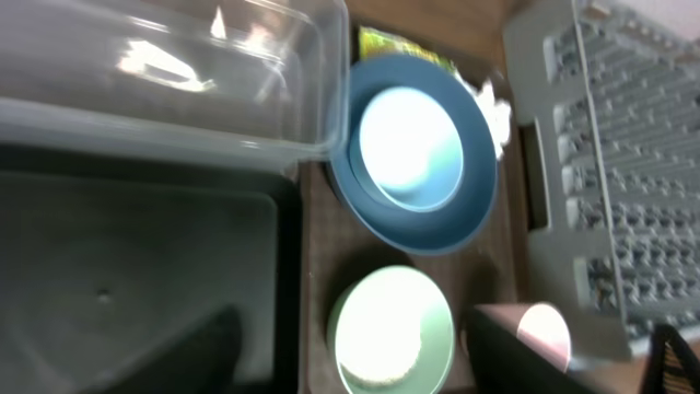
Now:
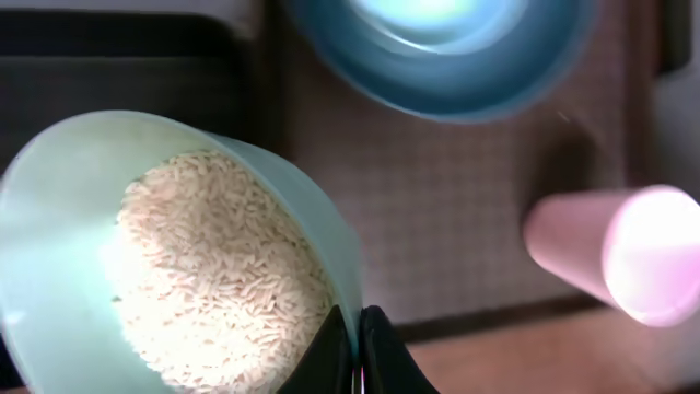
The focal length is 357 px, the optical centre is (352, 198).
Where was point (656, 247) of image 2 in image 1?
[542, 340]
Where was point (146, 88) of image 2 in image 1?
[217, 212]
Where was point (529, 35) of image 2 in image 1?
[462, 201]
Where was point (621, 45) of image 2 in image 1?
[508, 208]
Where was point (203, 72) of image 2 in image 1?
[259, 205]
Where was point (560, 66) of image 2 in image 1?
[482, 224]
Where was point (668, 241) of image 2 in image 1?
[548, 336]
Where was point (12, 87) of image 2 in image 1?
[119, 204]
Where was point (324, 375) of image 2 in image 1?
on the gripper
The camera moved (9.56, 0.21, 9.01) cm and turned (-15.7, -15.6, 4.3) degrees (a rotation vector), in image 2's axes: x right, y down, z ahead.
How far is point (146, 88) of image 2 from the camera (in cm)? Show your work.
Same point in image 1: (217, 212)
Lens distortion: small
With the camera's turn undone = (217, 212) rotated by (15.7, 15.6, -4.3) degrees = (316, 121)
Disparity in x = 316 - 146 = 170 px
Pixels from centre = 316 - 352 = -36 px
Depth = (focal length · move right - pixels from centre · move ahead) / disparity = (357 · 9.56 - (-36) · 9.01) / 170 = (3412.92 - (-324.36)) / 170 = 3737.28 / 170 = 22.0 cm
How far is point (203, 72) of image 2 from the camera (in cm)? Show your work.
Same point in image 1: (259, 205)
Lens distortion: small
With the camera's turn undone = (259, 205) rotated by (15.7, 15.6, -4.3) degrees = (355, 109)
Disparity in x = 355 - 203 = 152 px
Pixels from centre = 355 - 352 = 3 px
Depth = (focal length · move right - pixels from centre · move ahead) / disparity = (357 · 9.56 - 3 · 9.01) / 152 = (3412.92 - 27.03) / 152 = 3385.89 / 152 = 22.3 cm
